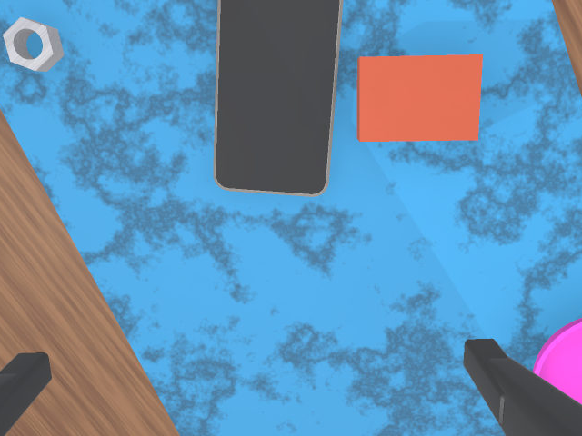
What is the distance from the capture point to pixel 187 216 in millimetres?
338

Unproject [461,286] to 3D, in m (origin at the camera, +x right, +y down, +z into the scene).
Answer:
(0.110, 0.044, 0.338)

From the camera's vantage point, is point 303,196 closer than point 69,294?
Yes

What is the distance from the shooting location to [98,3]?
1.021 ft

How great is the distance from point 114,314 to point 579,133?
314mm

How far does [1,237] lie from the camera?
352 millimetres

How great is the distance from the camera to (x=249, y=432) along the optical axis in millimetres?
372

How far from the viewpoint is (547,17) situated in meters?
0.30

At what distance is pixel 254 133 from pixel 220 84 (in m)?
0.03

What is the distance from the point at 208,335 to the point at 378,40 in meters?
0.22

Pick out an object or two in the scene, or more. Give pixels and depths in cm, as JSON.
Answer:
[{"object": "block", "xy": [418, 97], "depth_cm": 28.9}, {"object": "nut", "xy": [20, 49], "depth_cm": 31.3}, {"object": "phone", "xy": [275, 94], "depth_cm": 30.9}]

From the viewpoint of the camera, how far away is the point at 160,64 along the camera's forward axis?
317 mm

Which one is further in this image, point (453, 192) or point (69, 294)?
point (69, 294)

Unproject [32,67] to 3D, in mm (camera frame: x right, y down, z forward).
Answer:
(-147, -86, 309)

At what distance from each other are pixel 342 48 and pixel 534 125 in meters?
0.12

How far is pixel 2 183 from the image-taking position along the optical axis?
0.34 meters

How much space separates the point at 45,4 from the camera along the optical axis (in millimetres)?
313

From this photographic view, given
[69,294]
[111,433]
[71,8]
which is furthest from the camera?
[111,433]
